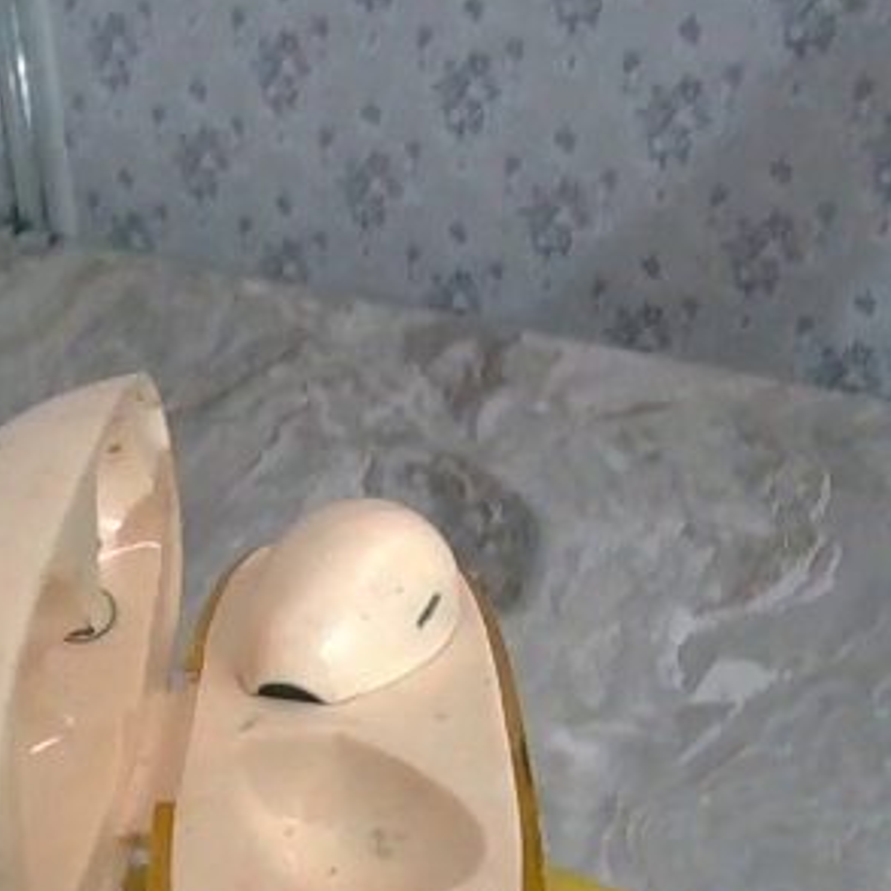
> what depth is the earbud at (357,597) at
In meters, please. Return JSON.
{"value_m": 0.081}
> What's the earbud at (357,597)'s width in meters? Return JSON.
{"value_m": 0.014}
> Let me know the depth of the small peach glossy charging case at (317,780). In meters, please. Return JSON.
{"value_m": 0.073}
